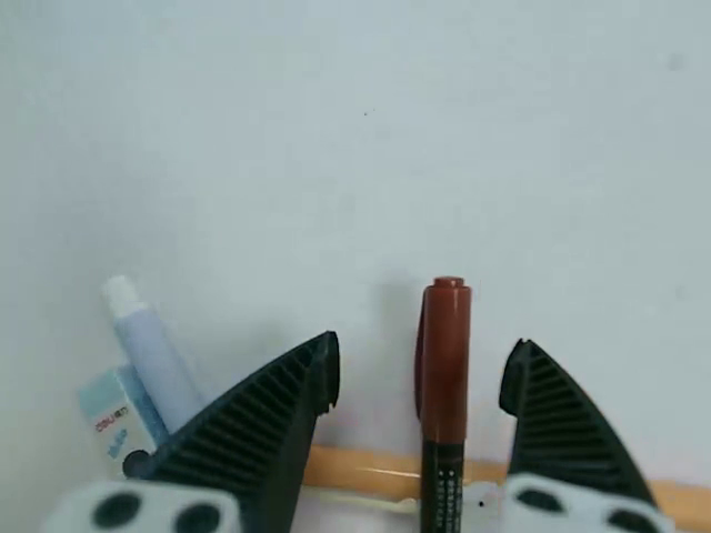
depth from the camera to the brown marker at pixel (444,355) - 5.1 inches
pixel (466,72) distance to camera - 6.5 inches
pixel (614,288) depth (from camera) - 6.0 inches
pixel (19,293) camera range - 7.0 inches
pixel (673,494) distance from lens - 5.5 inches
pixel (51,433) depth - 6.8 inches
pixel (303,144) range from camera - 6.7 inches
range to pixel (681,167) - 6.1 inches
